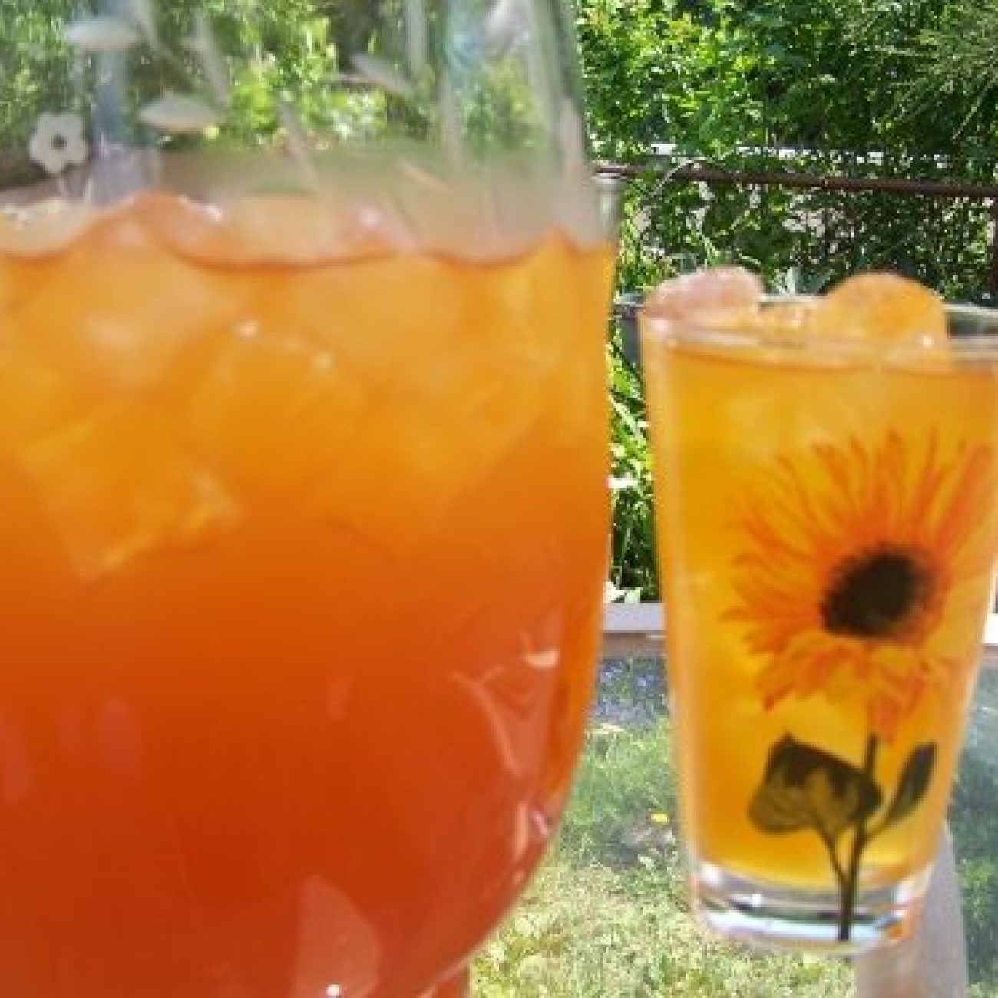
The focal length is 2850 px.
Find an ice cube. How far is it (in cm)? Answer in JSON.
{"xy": [428, 452], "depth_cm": 48.2}
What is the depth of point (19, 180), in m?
0.48
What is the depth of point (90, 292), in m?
0.47
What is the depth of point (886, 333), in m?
0.55
